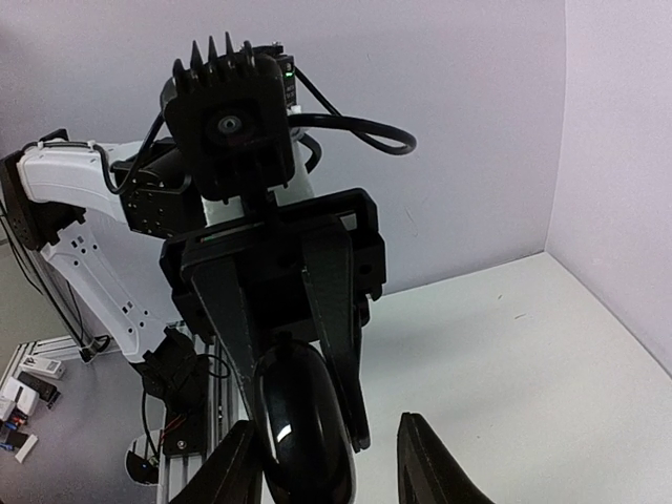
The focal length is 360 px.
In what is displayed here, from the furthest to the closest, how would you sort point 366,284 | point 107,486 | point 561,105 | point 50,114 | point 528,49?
1. point 561,105
2. point 528,49
3. point 50,114
4. point 107,486
5. point 366,284

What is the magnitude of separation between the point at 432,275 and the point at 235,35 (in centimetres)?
57.4

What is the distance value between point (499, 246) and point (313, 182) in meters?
0.433

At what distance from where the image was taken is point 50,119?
1.390ft

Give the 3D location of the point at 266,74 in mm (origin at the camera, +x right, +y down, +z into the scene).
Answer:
(-17, -48, 88)

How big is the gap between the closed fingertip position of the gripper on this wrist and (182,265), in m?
0.087

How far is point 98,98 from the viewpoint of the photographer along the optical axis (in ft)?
1.411

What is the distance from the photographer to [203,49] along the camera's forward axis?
0.434 meters

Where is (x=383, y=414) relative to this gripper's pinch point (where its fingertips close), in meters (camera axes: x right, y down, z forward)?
(0.081, 0.182, 0.392)

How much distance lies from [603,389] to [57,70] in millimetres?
975

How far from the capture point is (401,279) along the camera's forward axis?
71.5 cm

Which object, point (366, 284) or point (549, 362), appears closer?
point (366, 284)

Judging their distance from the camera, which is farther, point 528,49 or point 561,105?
point 561,105

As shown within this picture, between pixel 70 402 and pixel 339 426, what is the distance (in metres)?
0.711

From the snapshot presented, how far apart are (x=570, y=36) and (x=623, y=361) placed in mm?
594

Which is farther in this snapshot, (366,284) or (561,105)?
(561,105)

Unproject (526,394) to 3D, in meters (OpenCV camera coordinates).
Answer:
(0.300, 0.214, 0.463)

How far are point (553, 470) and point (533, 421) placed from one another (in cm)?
8.4

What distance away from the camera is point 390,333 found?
0.619 meters

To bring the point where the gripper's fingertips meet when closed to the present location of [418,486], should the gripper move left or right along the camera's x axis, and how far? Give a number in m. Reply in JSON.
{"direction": "right", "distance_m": 0.022}

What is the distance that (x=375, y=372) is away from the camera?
1.811 ft

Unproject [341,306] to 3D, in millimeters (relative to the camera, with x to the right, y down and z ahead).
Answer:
(5, 19, 125)

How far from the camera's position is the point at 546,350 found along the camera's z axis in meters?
0.519

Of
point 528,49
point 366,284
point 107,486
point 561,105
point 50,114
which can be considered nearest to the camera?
point 366,284

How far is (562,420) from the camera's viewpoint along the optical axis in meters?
0.409

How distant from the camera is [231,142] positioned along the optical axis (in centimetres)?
10.3

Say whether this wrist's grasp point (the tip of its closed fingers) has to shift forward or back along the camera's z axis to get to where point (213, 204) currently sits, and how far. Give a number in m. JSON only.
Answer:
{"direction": "forward", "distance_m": 0.063}
